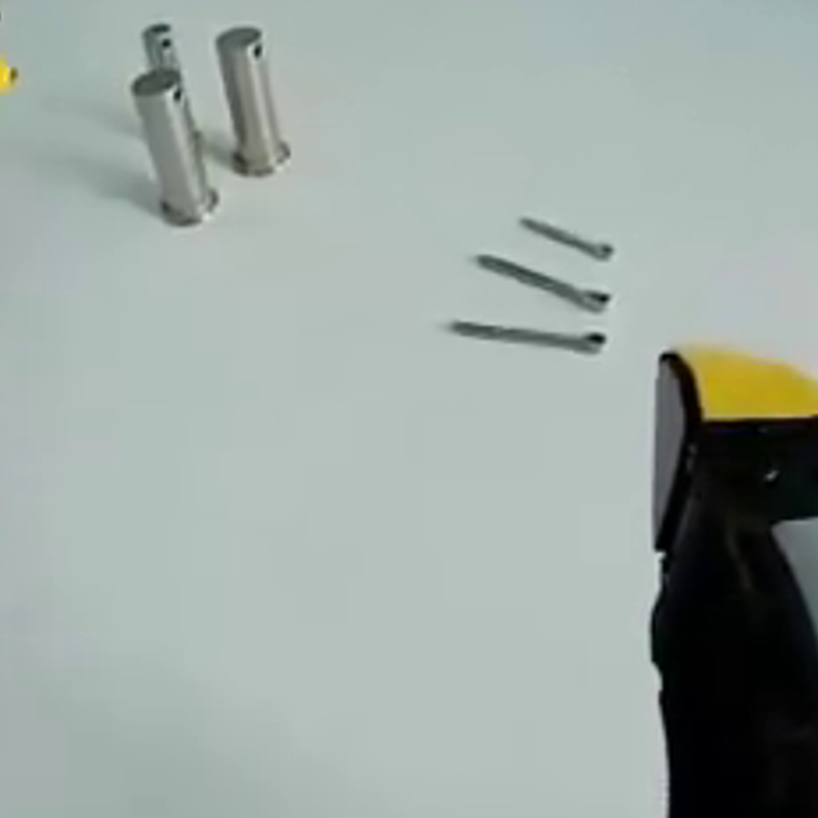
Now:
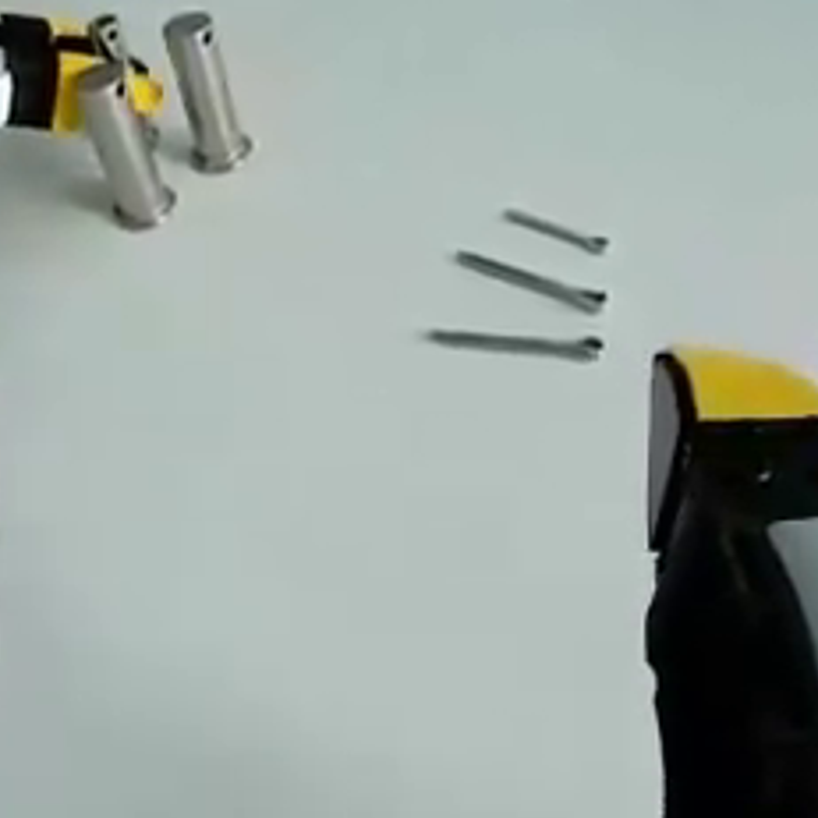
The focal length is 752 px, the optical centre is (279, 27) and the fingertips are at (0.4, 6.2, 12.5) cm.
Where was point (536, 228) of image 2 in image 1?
[548, 235]
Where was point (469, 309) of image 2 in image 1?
[484, 305]
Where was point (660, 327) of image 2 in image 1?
[663, 336]
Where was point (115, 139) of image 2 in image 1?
[168, 141]
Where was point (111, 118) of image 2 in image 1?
[166, 121]
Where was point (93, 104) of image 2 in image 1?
[150, 107]
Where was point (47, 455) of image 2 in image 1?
[69, 444]
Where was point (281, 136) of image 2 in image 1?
[317, 143]
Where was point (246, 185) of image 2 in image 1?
[283, 189]
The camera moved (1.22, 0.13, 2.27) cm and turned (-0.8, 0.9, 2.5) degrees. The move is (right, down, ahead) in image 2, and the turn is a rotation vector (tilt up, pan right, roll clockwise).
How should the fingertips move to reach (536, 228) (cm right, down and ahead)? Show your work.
Match in image 1: (548, 235)
Lens distortion: too large to triangulate
Depth ≈ 24.5 cm
Right of the camera ≈ 8.9 cm
Down from the camera ≈ 7.0 cm
From the fingertips = (right, down, depth) − fingertips = (8.9, 7.0, 24.5) − (0.4, 6.2, 12.5) = (8.5, 0.8, 12.0) cm
Would closing now pinch that exact spot? no
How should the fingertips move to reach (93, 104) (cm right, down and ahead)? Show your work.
Match in image 1: (150, 107)
Lens distortion: too large to triangulate
Depth ≈ 26.0 cm
Right of the camera ≈ -6.6 cm
Down from the camera ≈ 2.7 cm
From the fingertips = (right, down, depth) − fingertips = (-6.6, 2.7, 26.0) − (0.4, 6.2, 12.5) = (-7.0, -3.5, 13.5) cm
Would closing now pinch that exact spot? no
